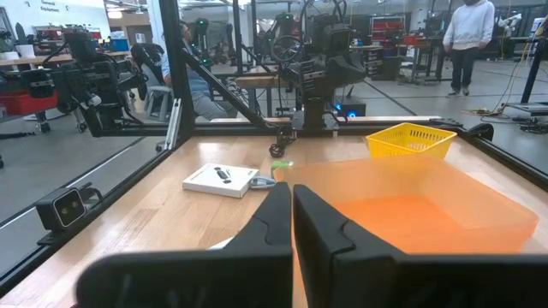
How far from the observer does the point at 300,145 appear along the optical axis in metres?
0.687

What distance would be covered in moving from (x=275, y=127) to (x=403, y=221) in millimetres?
440

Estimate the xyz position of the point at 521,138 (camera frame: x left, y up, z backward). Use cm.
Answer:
(-264.2, 15.8, -293.2)

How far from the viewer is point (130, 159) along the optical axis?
2.689m

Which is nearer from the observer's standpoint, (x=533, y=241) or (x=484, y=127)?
(x=533, y=241)

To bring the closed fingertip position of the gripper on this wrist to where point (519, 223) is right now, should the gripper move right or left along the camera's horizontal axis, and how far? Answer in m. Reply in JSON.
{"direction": "right", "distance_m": 0.242}

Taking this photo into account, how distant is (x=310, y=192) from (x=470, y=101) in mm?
4621

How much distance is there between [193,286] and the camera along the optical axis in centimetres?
3.6

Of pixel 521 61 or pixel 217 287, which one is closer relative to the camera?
pixel 217 287

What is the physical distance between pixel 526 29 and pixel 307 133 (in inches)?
204.55

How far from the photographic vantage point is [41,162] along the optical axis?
8.751 ft

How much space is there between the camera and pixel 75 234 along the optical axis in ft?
1.280

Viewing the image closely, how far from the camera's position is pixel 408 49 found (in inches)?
178.06

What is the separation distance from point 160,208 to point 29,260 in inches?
6.47

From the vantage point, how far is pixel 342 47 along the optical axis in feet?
1.899

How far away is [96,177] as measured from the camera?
2.357m

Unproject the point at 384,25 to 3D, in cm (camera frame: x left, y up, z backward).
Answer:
(-175.2, 202.8, -438.2)

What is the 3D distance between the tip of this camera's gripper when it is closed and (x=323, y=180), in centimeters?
32.2

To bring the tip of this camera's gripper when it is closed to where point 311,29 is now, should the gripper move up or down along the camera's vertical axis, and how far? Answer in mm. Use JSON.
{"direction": "up", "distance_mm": 298}

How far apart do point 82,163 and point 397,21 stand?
470.7 centimetres

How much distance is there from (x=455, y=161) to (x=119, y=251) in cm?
61.0

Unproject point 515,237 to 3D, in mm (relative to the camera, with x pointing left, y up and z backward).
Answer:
(-253, -88, -287)

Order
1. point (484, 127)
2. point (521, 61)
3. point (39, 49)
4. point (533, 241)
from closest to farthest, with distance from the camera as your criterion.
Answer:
point (533, 241) < point (484, 127) < point (39, 49) < point (521, 61)

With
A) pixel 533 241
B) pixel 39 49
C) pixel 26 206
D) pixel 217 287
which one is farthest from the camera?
pixel 39 49

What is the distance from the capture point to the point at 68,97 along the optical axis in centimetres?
75.6

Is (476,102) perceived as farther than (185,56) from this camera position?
Yes

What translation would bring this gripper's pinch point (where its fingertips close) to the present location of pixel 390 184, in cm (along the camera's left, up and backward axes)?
(-17.6, -3.1, -33.2)
